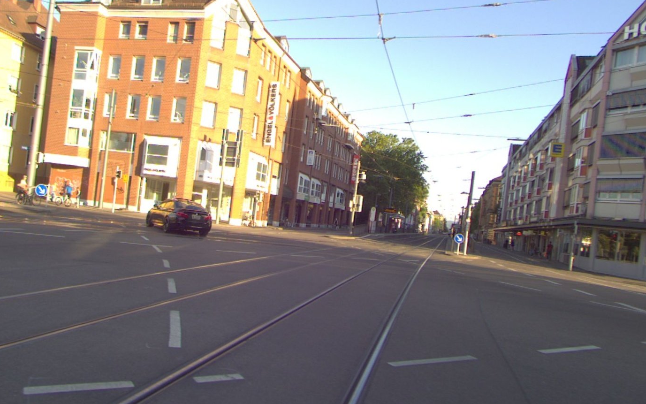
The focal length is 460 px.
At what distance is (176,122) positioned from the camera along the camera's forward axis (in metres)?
38.3

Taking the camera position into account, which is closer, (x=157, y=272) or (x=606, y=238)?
(x=157, y=272)

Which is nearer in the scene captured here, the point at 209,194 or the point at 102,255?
the point at 102,255

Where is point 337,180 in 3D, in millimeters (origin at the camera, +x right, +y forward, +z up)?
(2154, 74413, 3264)

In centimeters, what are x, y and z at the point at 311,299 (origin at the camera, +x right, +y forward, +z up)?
(-22, 839, -171)

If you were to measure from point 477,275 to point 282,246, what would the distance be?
7.84 metres

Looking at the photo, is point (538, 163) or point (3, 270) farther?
point (538, 163)

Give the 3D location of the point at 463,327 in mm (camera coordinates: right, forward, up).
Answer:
(2238, 7619, -1956)

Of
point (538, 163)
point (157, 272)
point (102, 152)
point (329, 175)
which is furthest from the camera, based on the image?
point (329, 175)

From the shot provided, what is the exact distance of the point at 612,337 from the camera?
8.46 meters

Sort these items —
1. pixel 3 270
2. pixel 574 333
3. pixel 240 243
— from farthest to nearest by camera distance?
pixel 240 243, pixel 574 333, pixel 3 270

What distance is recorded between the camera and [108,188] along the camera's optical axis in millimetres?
39091

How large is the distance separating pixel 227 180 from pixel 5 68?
25091 millimetres

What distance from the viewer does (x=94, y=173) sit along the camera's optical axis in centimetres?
3942

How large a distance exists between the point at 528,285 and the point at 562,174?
110 feet

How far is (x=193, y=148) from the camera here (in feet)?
125

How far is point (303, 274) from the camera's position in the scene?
11538 mm

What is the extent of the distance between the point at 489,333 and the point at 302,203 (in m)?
52.2

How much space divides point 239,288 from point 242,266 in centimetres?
309

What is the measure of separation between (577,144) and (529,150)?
1249 inches

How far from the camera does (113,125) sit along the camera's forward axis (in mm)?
39265

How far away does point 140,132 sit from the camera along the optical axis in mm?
38766

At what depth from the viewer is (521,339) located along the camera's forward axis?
738 centimetres
